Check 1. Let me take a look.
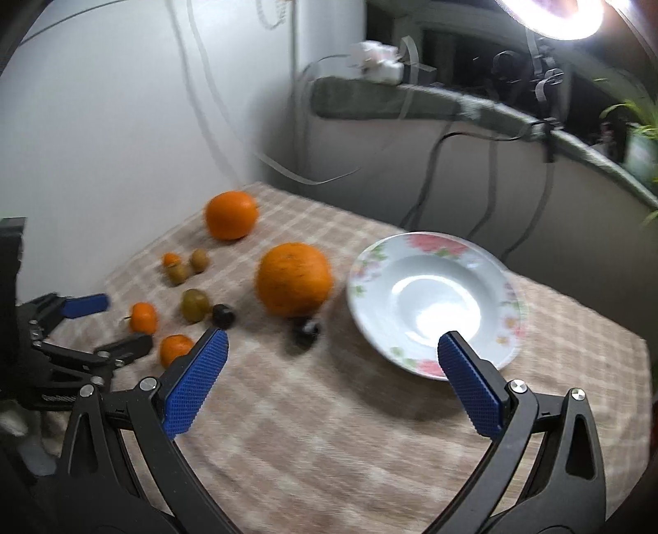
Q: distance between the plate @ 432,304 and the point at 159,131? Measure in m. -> They're about 0.420 m apart.
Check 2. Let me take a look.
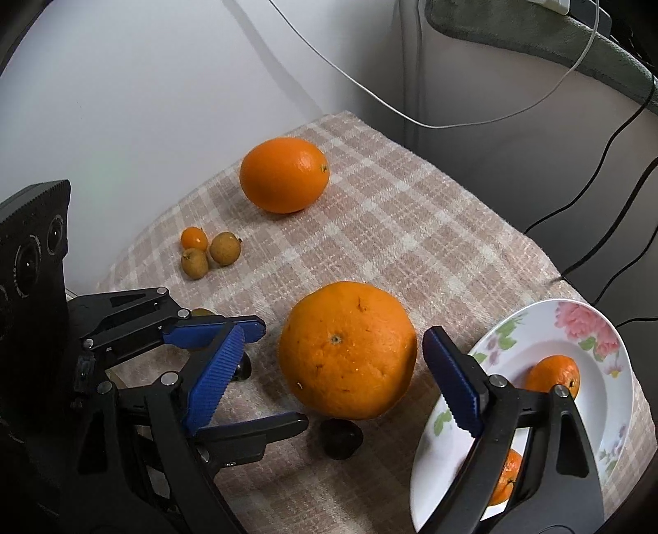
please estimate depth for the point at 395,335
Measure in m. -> Roughly 0.108 m from the viewpoint.
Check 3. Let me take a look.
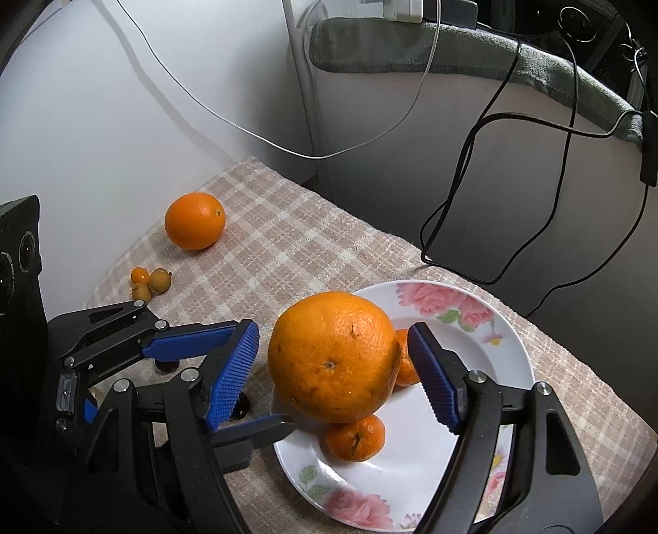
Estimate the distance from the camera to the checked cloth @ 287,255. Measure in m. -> I'd say 0.248 m.
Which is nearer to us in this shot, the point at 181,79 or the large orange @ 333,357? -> It's the large orange @ 333,357.
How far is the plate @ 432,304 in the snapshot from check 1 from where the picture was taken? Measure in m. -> I'd say 0.238 m.
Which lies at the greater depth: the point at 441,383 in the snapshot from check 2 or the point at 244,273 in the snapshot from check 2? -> the point at 244,273 in the snapshot from check 2
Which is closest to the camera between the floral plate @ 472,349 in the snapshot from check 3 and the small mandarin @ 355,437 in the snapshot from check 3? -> Closer: the small mandarin
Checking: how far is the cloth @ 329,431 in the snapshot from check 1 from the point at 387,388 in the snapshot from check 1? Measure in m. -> ~0.058 m
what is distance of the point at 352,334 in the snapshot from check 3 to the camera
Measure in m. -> The camera is 0.112 m from the point at 352,334 in the snapshot from check 3.
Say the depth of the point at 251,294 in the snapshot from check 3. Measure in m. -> About 0.227 m.
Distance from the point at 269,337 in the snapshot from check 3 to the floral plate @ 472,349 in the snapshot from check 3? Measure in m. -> Roughly 0.161 m.
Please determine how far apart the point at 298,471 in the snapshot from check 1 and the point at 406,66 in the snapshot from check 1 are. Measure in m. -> It's about 0.528 m.
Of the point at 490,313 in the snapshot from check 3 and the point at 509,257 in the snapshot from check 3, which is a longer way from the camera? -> That's the point at 509,257 in the snapshot from check 3.
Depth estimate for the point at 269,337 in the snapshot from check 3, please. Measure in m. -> Roughly 0.200 m from the viewpoint.
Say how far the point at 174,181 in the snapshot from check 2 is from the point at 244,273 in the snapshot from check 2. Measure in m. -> Around 0.164 m, point to point.
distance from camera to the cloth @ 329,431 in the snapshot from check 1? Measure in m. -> Close to 0.153 m.
